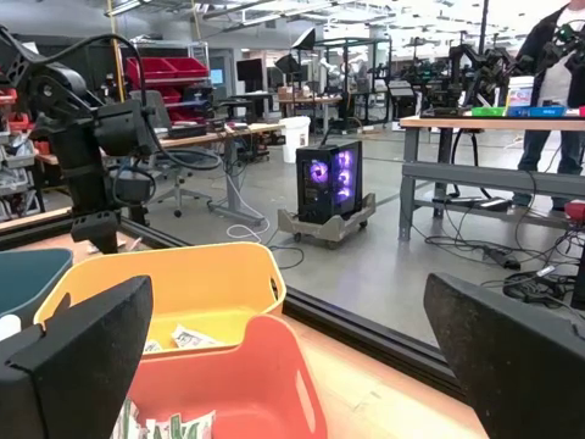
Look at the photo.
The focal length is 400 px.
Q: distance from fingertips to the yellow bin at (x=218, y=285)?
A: 343 mm
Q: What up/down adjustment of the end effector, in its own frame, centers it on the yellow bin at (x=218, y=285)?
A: 170 mm down
